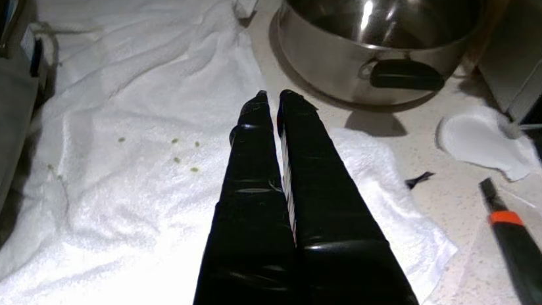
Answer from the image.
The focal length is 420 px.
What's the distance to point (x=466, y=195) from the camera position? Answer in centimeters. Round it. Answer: 49 centimetres.
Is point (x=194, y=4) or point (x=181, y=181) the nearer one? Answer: Point (x=181, y=181).
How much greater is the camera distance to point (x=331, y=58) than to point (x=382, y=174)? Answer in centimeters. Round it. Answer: 8 centimetres.
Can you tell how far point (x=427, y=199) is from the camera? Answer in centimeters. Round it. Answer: 49 centimetres.
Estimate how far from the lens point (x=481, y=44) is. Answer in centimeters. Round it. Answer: 58 centimetres.
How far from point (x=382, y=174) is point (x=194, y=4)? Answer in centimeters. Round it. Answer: 39 centimetres.
